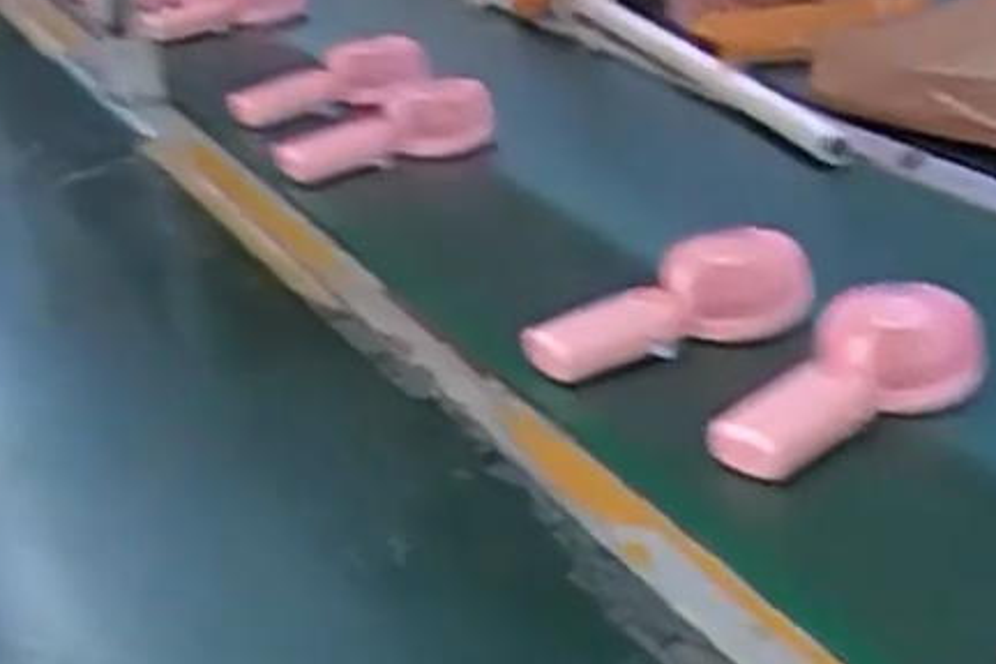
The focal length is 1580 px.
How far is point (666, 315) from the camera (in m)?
0.972
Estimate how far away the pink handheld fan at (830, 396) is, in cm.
88.0
